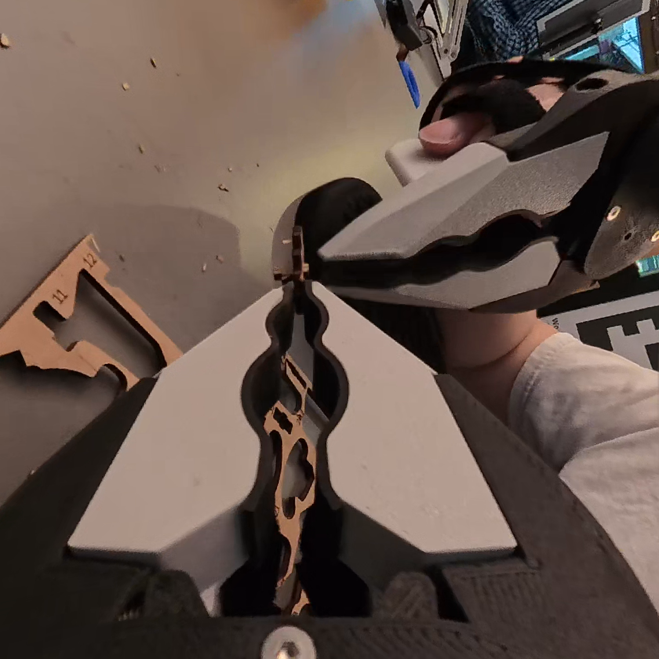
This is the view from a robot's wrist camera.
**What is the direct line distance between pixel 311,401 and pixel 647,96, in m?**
Close to 0.161m.

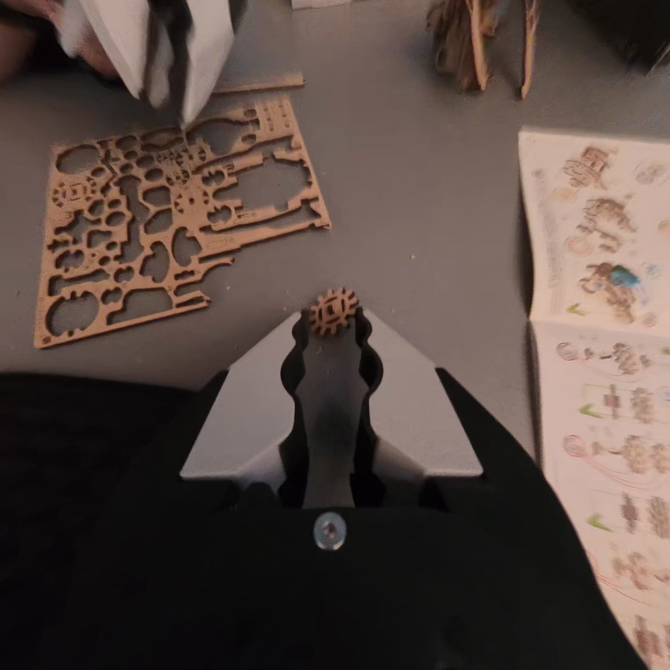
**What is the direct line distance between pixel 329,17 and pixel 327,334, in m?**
Close to 0.318m.

